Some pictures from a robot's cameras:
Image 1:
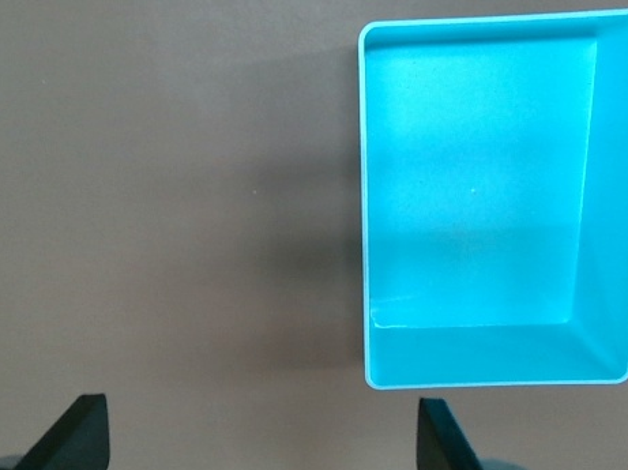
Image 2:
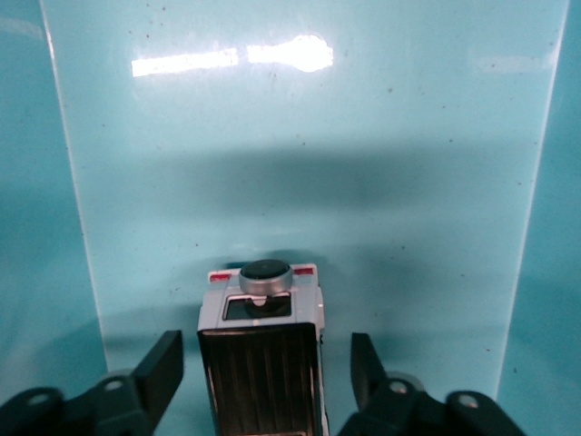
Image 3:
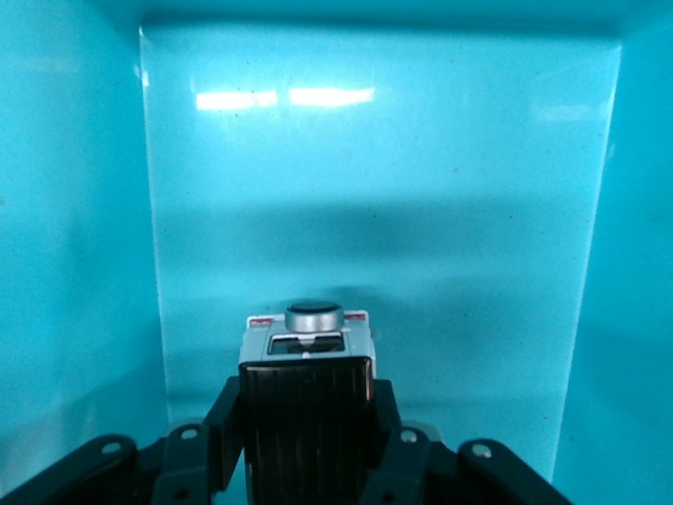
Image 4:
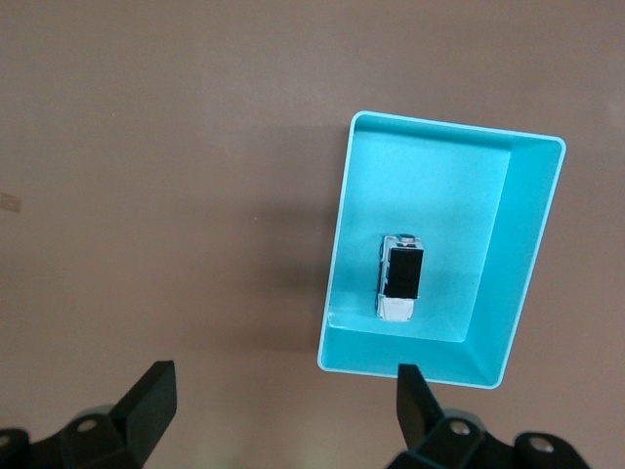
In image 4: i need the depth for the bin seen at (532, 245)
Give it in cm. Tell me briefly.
44.5 cm from the camera.
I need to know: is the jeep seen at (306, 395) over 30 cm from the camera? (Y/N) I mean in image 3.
N
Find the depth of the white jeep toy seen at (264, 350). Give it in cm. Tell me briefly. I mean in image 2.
Looks like 12.8 cm.
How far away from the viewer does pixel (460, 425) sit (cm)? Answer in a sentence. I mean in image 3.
The depth is 22.6 cm.
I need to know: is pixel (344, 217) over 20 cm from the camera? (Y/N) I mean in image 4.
Y
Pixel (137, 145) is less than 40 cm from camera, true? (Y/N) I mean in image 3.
Y
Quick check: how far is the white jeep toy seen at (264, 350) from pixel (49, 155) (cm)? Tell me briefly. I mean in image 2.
approx 12.2 cm
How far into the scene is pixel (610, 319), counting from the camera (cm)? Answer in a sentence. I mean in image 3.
The depth is 18.9 cm.
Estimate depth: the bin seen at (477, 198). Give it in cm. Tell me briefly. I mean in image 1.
53.9 cm, roughly.
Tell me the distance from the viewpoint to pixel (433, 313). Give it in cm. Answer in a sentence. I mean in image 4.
That's 57.1 cm.
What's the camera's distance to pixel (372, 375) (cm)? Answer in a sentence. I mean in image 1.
Pixel (372, 375) sits about 50.5 cm away.
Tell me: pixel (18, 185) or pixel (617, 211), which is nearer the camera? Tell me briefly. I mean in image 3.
Closer: pixel (18, 185)
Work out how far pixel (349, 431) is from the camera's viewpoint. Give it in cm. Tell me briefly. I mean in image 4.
Roughly 61.9 cm.
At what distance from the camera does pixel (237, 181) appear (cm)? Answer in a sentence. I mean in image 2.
Pixel (237, 181) sits about 16.4 cm away.
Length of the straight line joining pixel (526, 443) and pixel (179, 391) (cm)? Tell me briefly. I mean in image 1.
roughly 40.9 cm
